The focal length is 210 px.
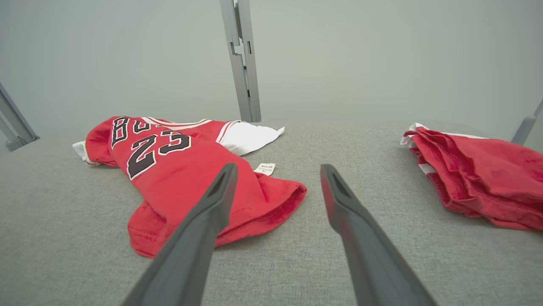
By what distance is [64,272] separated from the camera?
7.62 inches

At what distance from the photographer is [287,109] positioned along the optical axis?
740 millimetres

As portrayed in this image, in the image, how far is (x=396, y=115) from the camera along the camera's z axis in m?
0.71

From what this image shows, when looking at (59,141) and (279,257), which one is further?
(59,141)

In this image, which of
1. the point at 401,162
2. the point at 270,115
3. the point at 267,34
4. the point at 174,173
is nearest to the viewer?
the point at 174,173

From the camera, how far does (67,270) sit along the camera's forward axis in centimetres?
19.5

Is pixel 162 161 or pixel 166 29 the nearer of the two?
pixel 162 161

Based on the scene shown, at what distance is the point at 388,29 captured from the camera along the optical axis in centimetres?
58.3

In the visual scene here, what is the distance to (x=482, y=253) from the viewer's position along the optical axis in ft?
0.59

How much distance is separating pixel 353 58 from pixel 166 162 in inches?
23.96

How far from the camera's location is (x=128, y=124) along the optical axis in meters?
0.34

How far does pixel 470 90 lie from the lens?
25.48 inches

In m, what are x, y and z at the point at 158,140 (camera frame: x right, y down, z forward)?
(-0.165, -0.015, 0.303)

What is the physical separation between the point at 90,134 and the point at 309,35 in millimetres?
584

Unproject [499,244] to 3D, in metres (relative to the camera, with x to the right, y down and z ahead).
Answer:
(0.215, 0.087, 0.185)

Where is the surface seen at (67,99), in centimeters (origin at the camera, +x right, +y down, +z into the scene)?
(-81.2, -20.5, 80.1)

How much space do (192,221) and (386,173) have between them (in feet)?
0.88

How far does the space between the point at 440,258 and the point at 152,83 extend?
0.86m

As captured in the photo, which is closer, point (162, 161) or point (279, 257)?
point (279, 257)

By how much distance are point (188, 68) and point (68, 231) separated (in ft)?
1.95

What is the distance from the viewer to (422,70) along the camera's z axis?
0.63 meters

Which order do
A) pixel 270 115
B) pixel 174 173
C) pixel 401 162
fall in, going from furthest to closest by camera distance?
pixel 270 115
pixel 401 162
pixel 174 173

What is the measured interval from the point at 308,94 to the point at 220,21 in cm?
34.9
